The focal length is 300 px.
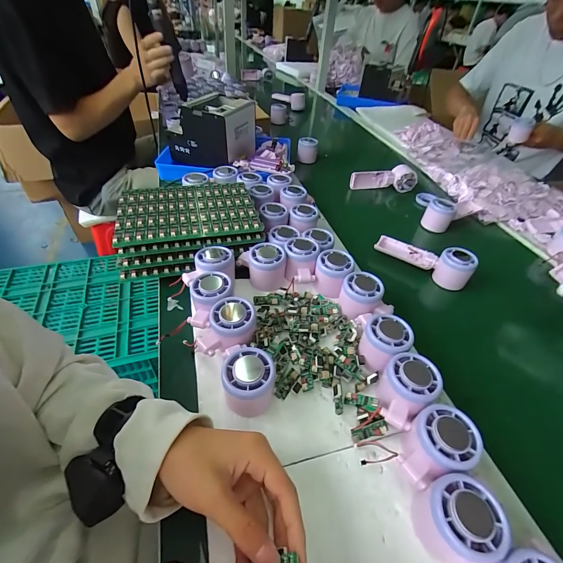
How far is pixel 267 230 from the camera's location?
1.738 ft

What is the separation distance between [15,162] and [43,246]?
1.856 feet

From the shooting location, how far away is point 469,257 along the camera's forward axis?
500 millimetres

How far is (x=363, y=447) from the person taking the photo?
31.1 centimetres

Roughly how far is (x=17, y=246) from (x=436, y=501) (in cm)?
199.7

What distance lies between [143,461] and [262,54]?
238.4cm

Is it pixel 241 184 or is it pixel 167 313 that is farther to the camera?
pixel 241 184

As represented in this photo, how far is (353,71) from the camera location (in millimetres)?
1405

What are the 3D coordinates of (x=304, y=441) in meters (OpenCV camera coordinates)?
(0.024, 0.169, 0.314)

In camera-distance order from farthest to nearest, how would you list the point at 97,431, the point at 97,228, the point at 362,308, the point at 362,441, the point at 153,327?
the point at 97,228
the point at 153,327
the point at 362,308
the point at 362,441
the point at 97,431

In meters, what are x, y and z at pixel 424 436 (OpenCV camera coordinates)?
(0.135, 0.146, 0.280)

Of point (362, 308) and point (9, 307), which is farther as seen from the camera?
point (362, 308)

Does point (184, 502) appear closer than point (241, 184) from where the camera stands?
Yes

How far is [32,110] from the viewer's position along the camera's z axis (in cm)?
80.2

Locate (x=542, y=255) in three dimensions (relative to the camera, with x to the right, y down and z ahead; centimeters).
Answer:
(52.8, -5.3, 60.3)

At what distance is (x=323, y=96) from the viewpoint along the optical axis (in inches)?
54.95

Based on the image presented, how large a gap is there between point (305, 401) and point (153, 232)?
1.057 ft

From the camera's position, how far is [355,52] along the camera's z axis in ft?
4.547

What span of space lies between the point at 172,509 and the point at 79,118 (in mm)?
865

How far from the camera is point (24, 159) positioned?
1.062 meters

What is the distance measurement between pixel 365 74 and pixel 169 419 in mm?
1484

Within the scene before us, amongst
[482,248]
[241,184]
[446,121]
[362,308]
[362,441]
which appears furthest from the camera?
[446,121]

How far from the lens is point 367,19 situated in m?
1.445
